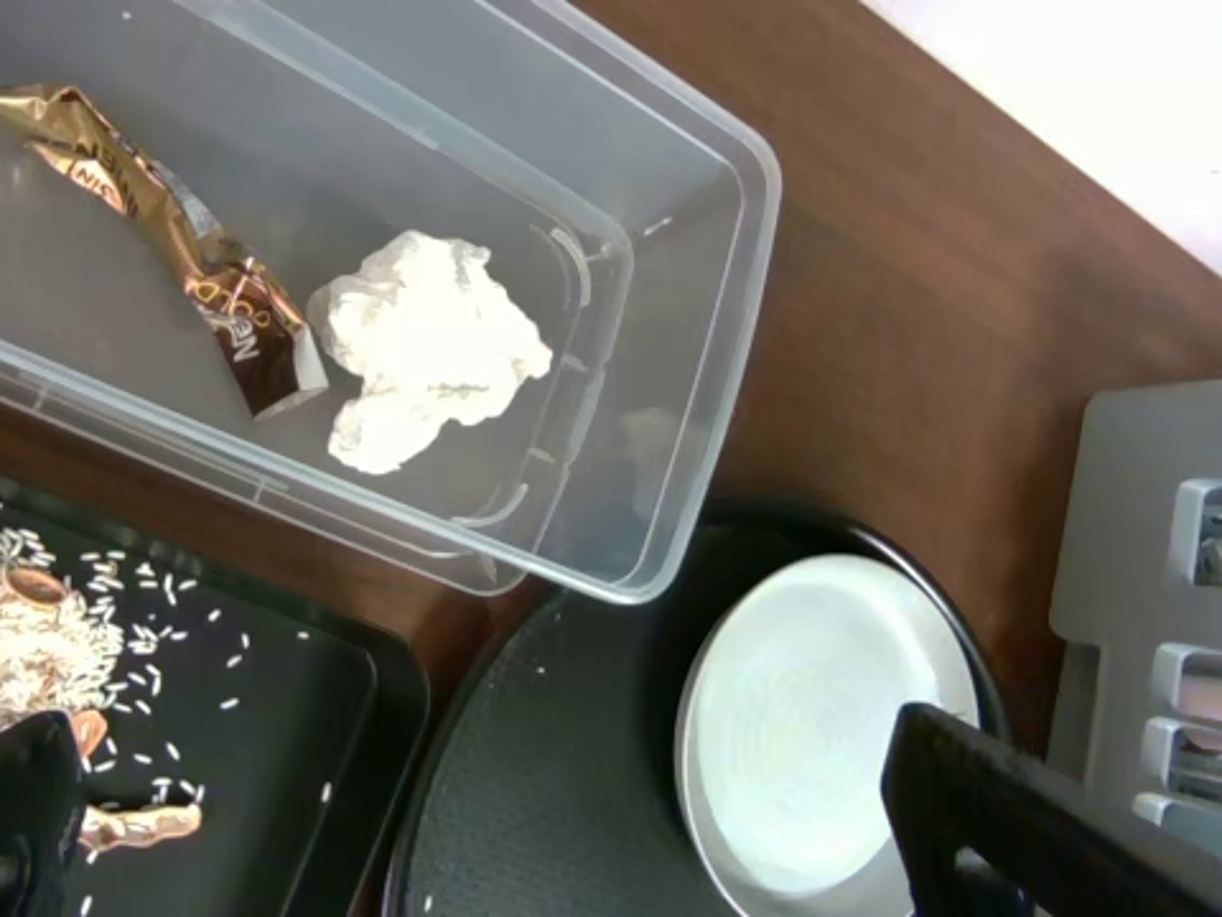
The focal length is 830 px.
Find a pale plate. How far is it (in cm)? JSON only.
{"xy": [831, 648], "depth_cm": 42.7}
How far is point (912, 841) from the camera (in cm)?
9.0
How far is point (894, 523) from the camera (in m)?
0.463
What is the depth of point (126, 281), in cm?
31.9
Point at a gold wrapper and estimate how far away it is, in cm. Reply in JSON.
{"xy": [248, 309], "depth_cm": 30.5}
